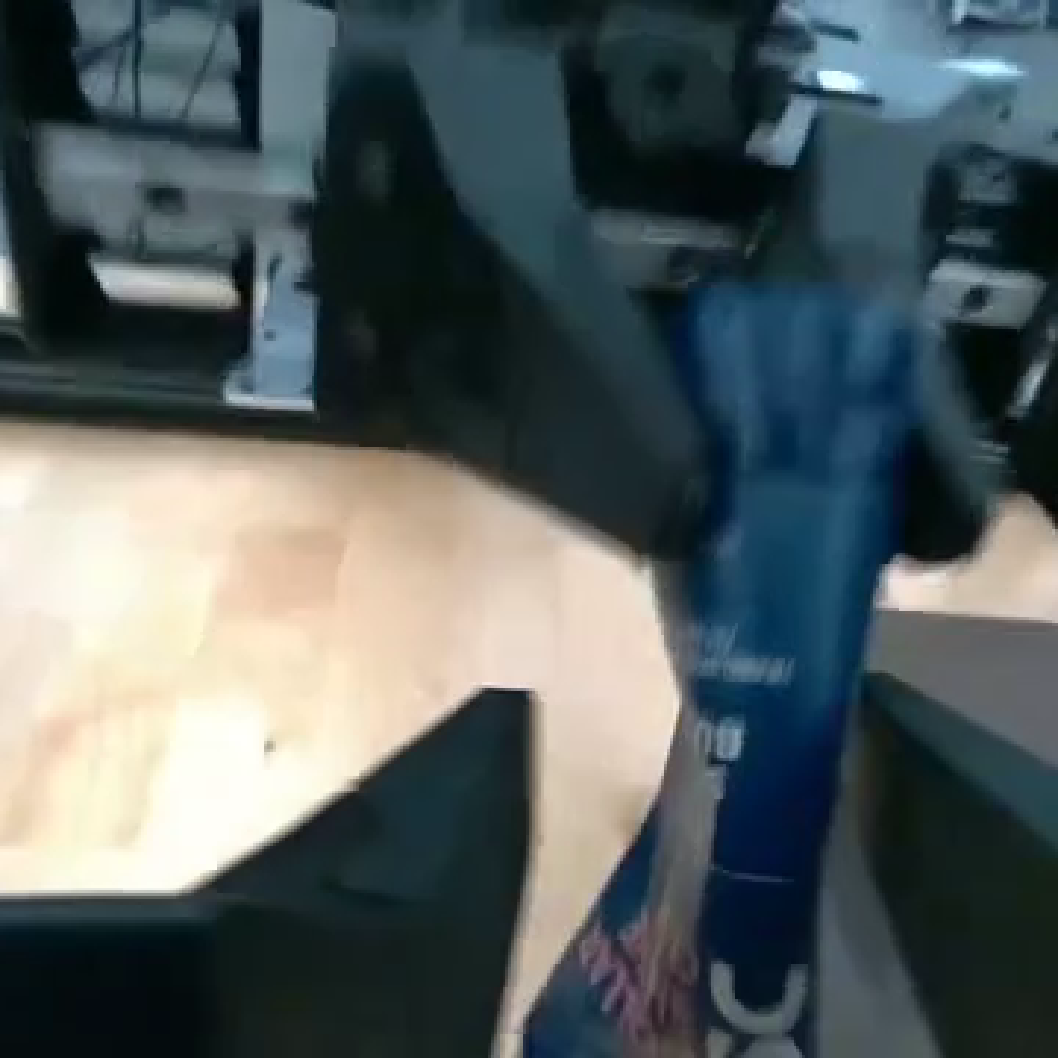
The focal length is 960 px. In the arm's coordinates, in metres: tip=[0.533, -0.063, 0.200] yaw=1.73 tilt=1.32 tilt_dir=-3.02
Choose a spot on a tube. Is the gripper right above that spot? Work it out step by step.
Tube: pixel (747, 824)
Spot straight below the gripper: (690, 705)
Offset right in the image ≈ 0.002 m
Offset up in the image ≈ -0.023 m
Image right, in the arm's axes = (cos(yaw), sin(yaw)) = (cos(1.73), sin(1.73)) = (-0.159, 0.987)
Image up, in the arm's axes = (-sin(yaw), cos(yaw)) = (-0.987, -0.159)
Move = offset right × image right + offset up × image up = 0.002 × (-0.159, 0.987) + (-0.023) × (-0.987, -0.159) = (0.022, 0.006) m
Target = tip + move = (0.533, -0.063) + (0.022, 0.006) = (0.555, -0.057) m
Length of the move = √(0.022² + 0.006²) = 0.023 m
Lined up (within 0.02 m)? 0.023 ≥ 0.02, so no
